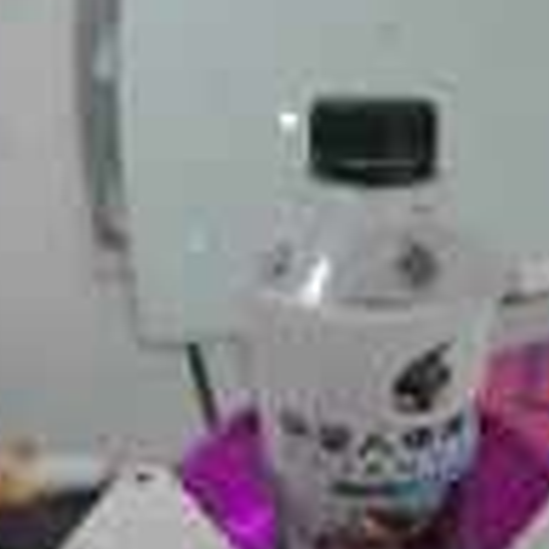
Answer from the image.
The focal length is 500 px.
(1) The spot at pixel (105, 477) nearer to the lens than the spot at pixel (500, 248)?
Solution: Yes
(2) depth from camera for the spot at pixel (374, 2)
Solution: Approx. 81.0 cm
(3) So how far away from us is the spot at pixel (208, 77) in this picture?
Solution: Approx. 87.6 cm
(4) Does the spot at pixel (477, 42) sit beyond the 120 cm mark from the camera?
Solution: No
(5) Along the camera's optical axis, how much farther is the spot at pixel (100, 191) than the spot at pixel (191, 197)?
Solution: Approx. 45.7 cm
